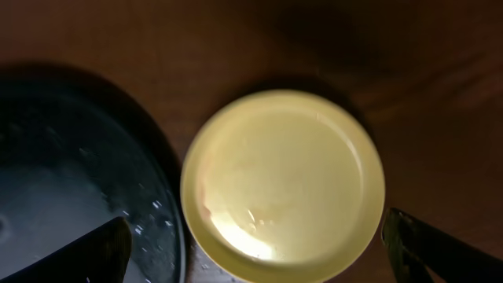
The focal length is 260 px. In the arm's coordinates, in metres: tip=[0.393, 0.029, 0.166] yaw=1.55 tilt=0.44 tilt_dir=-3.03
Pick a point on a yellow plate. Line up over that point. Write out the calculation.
Yellow plate: pixel (284, 178)
Spot straight below the gripper: (260, 175)
Gap right in the picture ≈ 0.024 m
Gap up in the picture ≈ -0.002 m
Picture right, in the arm's axes = (cos(yaw), sin(yaw)) = (cos(1.55), sin(1.55)) = (0.021, 1.000)
Picture up, in the arm's axes = (-sin(yaw), cos(yaw)) = (-1.000, 0.021)
Move = gap right × picture right + gap up × picture up = 0.024 × (0.021, 1.000) + (-0.002) × (-1.000, 0.021) = (0.003, 0.024) m
Target = tip + move = (0.393, 0.029) + (0.003, 0.024) = (0.396, 0.053) m
Length of the move = √(0.003² + 0.024²) = 0.024 m
Lined up before the move (within 0.02 m)? 0.024 ≥ 0.02, so no
